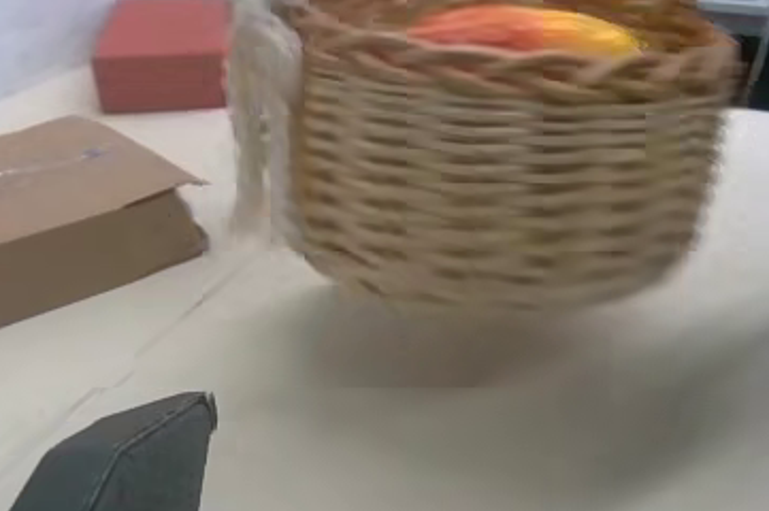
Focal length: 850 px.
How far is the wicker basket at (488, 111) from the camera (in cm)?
32.7
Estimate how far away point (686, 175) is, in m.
0.322
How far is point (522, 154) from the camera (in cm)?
29.3
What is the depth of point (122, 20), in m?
0.826
